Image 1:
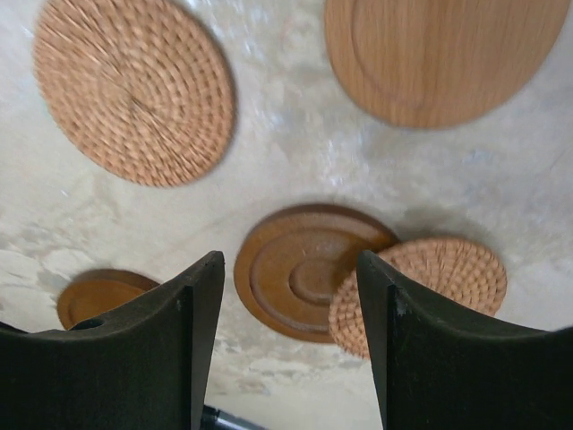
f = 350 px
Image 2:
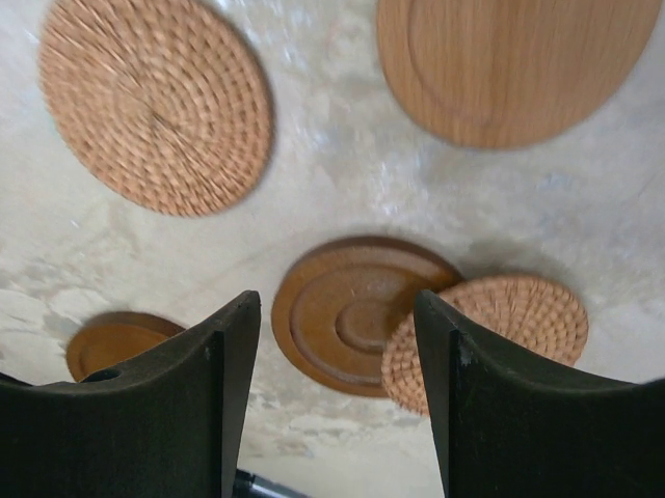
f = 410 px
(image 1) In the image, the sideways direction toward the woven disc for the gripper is left.
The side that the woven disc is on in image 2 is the left.
